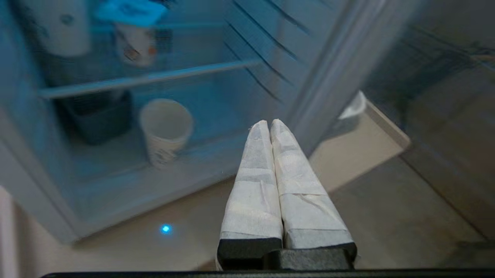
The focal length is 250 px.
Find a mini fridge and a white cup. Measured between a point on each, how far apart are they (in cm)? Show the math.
Mini fridge: pixel (115, 169), depth ~ 39.4 cm
White cup: pixel (166, 131), depth ~ 36.5 cm
Gap in the image plane ~ 10.8 cm
Depth gap = 39.4 - 36.5 = 2.9 cm
Total distance = sqrt(gap in the image plane**2 + depth gap**2) = sqrt(10.8**2 + 2.9**2) = 11.2 cm
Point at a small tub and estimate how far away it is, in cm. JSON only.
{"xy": [135, 44], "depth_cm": 29.3}
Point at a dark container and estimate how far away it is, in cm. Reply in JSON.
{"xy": [96, 119], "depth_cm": 36.6}
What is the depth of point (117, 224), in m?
0.391
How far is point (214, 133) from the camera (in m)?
0.499
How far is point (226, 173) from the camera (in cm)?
45.6
